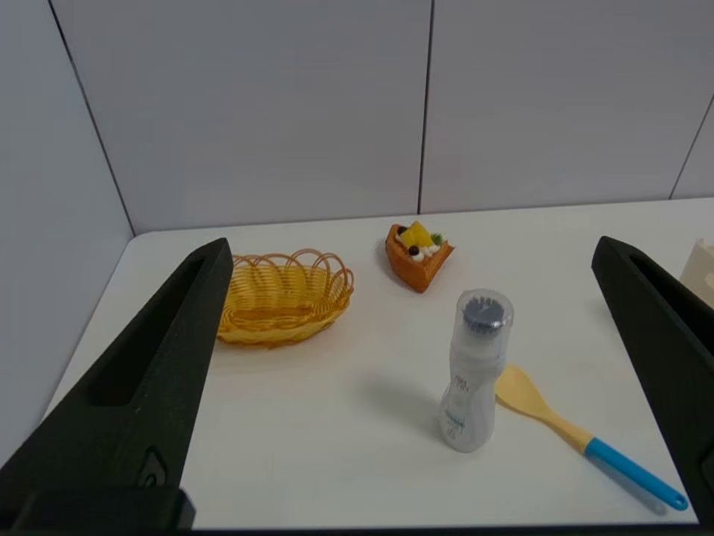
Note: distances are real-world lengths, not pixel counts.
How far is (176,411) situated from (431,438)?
0.361 m

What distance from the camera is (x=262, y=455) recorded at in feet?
1.329

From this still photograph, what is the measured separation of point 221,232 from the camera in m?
0.679

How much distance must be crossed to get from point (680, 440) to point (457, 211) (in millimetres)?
640

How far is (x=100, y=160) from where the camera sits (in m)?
0.594

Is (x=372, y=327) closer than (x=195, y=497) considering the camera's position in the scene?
No

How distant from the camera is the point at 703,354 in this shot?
7.8 cm

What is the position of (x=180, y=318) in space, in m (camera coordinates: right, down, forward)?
(-0.033, 0.009, 0.091)

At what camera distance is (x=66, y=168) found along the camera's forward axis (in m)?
0.521

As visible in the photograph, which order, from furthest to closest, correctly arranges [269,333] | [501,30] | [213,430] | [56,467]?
[501,30] > [269,333] > [213,430] > [56,467]

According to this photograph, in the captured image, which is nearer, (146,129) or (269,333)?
(269,333)

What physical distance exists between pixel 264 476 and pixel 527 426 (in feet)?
0.753

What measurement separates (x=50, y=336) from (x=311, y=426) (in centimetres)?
26.9

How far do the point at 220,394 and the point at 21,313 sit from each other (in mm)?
185

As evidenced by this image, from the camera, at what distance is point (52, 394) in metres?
0.472

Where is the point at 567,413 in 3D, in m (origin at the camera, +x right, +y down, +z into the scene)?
(0.191, 0.132, 0.423)

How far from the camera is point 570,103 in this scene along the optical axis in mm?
625

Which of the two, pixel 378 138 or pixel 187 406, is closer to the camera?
pixel 187 406

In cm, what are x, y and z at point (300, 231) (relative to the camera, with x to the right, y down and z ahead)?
(-7.8, -5.1, 67.8)

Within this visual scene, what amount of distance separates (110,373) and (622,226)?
72.3cm

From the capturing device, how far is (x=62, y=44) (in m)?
0.524

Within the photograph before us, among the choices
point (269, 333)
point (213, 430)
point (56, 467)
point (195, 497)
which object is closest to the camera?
point (56, 467)

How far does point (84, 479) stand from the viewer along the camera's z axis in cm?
6.4
